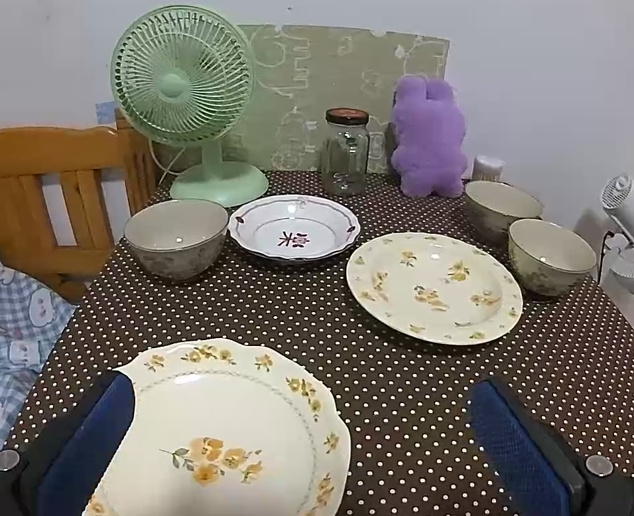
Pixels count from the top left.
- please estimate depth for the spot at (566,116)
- 73.8 centimeters.
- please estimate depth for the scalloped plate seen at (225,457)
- 28.0 centimeters.
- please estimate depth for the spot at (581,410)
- 32.5 centimeters.
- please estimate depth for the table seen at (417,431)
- 31.6 centimeters.
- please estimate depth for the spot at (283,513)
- 23.9 centimeters.
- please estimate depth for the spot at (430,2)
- 61.8 centimeters.
